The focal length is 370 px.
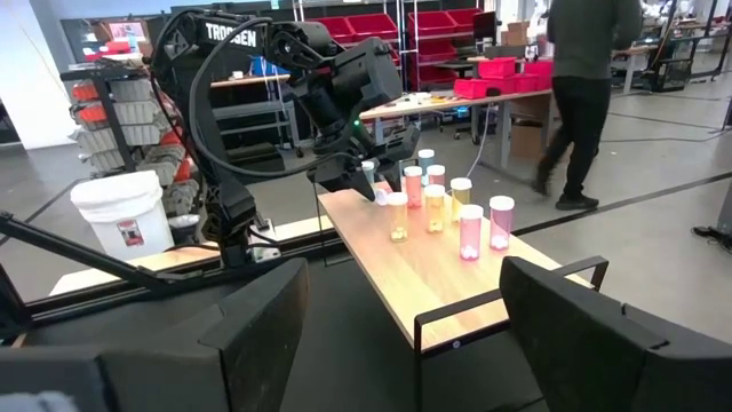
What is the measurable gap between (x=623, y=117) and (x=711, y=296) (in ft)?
12.495

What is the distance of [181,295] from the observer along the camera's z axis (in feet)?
2.137

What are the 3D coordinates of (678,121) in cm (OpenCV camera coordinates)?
(370.8, -102.3, 435.3)

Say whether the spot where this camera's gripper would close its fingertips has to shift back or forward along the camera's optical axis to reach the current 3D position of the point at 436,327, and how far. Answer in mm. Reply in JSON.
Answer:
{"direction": "forward", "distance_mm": 222}

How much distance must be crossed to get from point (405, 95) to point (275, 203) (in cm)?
142.9

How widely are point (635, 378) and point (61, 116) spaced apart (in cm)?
625.8

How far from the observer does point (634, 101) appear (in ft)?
17.316

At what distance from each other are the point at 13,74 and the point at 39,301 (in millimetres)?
5568

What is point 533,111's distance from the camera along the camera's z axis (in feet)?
10.810

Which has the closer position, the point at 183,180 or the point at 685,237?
the point at 685,237

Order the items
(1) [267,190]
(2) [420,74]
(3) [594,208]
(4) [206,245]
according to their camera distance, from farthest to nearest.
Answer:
(2) [420,74] > (1) [267,190] > (3) [594,208] > (4) [206,245]

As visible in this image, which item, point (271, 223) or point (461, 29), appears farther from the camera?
point (461, 29)

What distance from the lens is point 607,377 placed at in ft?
0.213

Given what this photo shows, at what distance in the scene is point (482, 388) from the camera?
17.18 inches

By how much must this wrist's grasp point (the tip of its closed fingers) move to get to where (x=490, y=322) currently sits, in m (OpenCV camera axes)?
(0.100, 0.085, 0.224)

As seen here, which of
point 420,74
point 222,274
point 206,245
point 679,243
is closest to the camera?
point 222,274

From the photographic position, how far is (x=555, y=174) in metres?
3.228

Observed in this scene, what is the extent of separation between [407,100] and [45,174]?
428.9 centimetres

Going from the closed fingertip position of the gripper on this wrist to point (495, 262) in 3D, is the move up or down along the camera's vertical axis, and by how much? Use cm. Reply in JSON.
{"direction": "down", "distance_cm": 4.4}

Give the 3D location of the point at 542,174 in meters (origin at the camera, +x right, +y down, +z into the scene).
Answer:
(1.360, -0.258, 2.859)

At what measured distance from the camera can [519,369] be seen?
45.7cm

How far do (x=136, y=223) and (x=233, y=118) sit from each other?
223.8cm

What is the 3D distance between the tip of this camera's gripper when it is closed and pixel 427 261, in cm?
33.4

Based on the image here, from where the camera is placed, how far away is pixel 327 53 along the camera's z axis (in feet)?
1.557

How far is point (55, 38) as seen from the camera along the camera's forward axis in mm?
4375

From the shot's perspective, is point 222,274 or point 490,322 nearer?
point 490,322

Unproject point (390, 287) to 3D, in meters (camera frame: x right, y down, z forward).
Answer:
(0.024, 0.086, 0.396)
